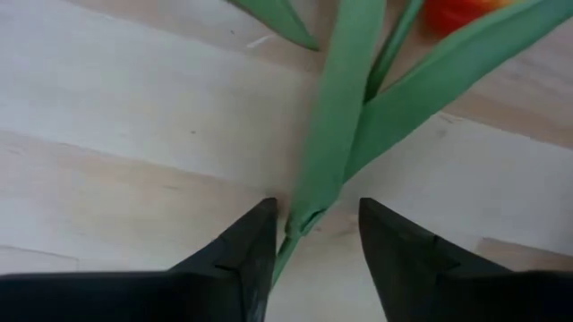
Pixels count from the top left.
1. What does the arm have to do, in the gripper's frame, to bring its fingertips to the green stem seen at (336, 116)?
(A) 0.1 inches to the right / 1.5 inches up / 0.3 inches back
(B) 0.1 inches to the right / 1.5 inches down / 0.3 inches back
A
